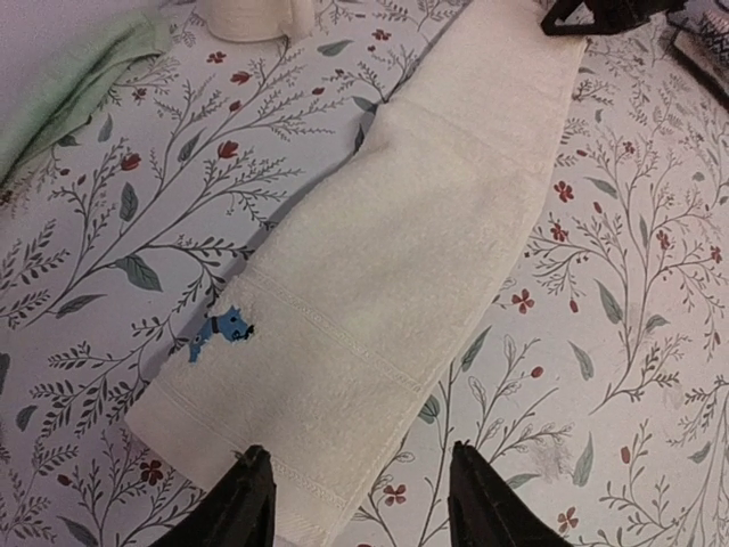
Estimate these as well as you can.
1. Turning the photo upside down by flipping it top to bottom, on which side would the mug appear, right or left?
left
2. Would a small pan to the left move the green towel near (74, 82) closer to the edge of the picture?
no
